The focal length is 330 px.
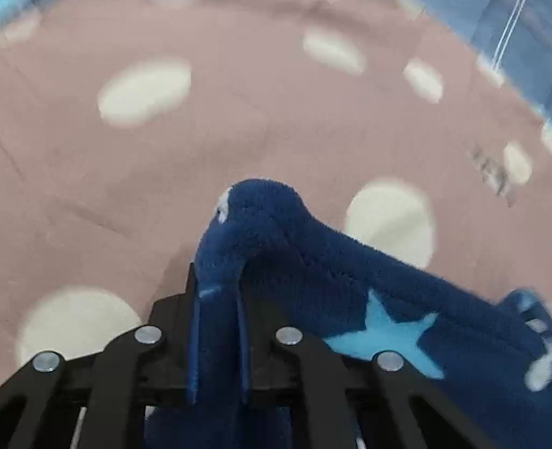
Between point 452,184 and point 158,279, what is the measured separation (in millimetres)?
197

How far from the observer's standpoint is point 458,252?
0.615 feet

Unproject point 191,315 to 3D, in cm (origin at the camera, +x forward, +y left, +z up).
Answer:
(8.6, 2.2, -2.5)

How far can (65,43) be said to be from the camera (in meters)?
0.195

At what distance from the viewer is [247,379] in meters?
0.072

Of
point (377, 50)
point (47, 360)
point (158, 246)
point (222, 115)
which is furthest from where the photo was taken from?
point (377, 50)

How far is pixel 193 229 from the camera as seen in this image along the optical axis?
15.1cm

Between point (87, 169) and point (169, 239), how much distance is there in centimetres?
6.1

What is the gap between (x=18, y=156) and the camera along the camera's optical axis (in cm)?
14.8

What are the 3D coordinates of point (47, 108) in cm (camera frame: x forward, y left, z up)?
(16.5, 14.5, 7.3)

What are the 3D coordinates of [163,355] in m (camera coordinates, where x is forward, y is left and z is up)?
(0.073, 0.026, -0.033)

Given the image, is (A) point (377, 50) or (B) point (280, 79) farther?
(A) point (377, 50)

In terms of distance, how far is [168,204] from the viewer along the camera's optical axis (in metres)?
0.153

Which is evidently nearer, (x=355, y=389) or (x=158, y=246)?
(x=355, y=389)

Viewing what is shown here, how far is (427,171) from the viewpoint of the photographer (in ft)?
0.676

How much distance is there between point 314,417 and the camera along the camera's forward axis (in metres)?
0.057

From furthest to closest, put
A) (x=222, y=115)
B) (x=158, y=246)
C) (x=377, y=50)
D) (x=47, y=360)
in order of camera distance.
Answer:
(x=377, y=50)
(x=222, y=115)
(x=158, y=246)
(x=47, y=360)

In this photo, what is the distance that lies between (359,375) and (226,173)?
0.122 m

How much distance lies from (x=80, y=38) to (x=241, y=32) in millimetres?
133

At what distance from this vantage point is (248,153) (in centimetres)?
17.5

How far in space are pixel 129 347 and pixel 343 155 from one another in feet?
0.518

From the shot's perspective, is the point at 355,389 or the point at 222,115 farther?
the point at 222,115

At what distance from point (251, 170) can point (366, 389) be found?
0.417 feet
